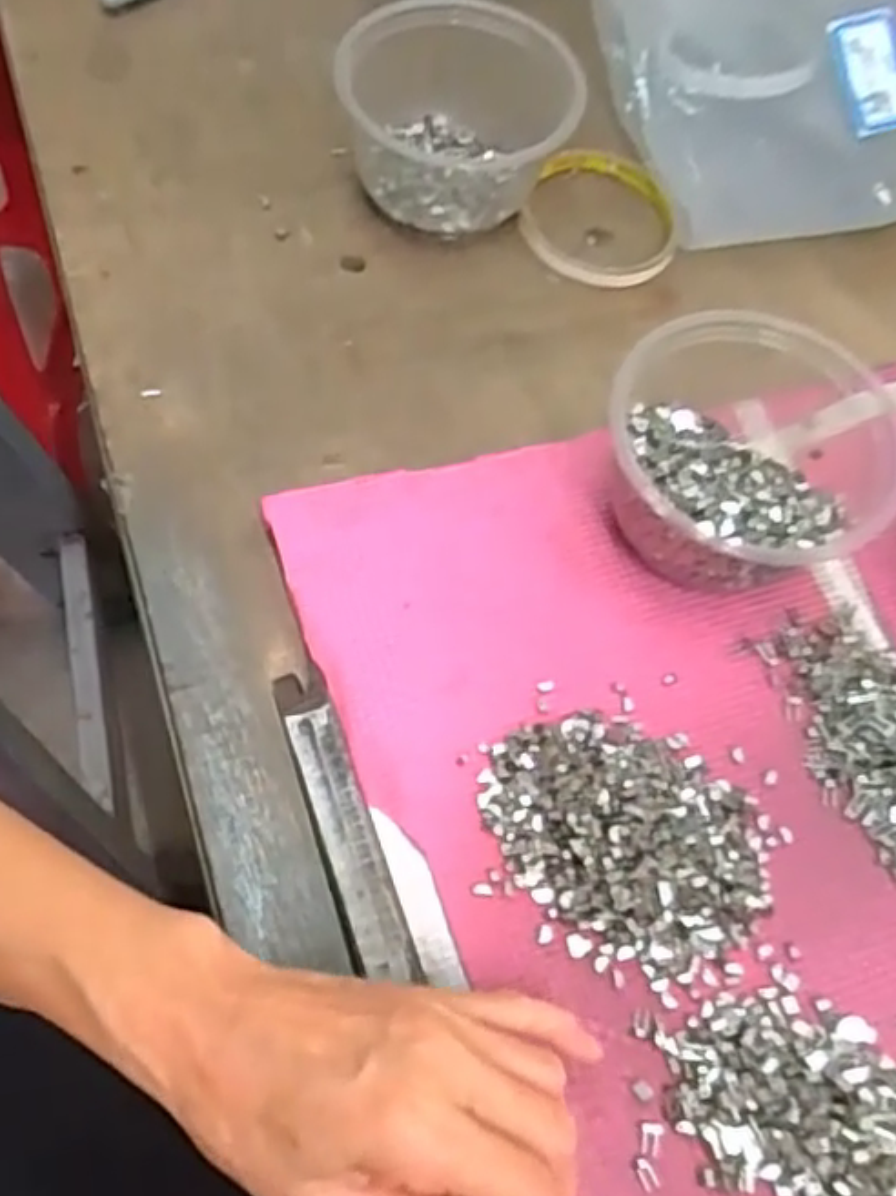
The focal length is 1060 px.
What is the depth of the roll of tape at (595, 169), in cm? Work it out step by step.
Edges: (518, 221), (676, 222)
True span ≈ 8.1 cm
Span in the image = sqrt((676 - 518)^2 + (222 - 221)^2) = 158 px
Depth = focal length * true span / span in the image = 1060 * 8.1 / 158 = 54.3 cm
